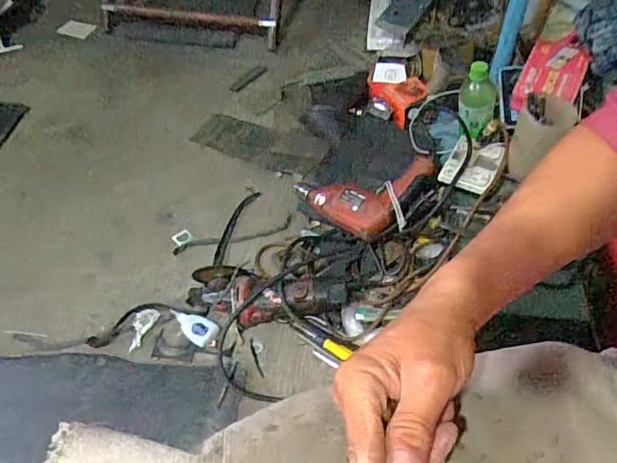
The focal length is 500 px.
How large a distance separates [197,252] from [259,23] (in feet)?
1.672

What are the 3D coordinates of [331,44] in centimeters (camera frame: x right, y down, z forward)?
(5.1, -41.2, 110.1)

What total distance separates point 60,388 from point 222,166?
47.1 centimetres

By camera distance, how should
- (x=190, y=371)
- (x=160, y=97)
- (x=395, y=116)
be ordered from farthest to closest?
(x=160, y=97) → (x=395, y=116) → (x=190, y=371)

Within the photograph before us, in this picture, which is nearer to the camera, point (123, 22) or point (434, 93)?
point (434, 93)

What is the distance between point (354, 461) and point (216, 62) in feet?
3.334

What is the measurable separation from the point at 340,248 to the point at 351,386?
573mm

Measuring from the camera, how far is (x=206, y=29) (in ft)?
3.646

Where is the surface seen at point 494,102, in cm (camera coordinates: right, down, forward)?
(31.1, -21.6, 82.4)

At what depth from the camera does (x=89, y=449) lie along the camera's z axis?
0.301 meters

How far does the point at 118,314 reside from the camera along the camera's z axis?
0.851m

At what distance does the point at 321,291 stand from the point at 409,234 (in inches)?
6.93

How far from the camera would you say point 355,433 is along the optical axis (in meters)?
0.266

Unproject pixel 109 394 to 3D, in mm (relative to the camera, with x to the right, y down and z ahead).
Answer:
(-297, 245, 768)

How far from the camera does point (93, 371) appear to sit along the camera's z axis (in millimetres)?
787

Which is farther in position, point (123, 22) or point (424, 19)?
point (123, 22)

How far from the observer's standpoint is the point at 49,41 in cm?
114.5

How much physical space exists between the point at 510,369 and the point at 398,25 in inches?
30.48

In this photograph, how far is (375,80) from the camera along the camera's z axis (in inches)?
39.99

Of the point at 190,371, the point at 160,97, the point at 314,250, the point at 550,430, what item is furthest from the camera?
the point at 160,97

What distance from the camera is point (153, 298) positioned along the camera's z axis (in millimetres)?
867

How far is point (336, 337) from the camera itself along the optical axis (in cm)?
80.2
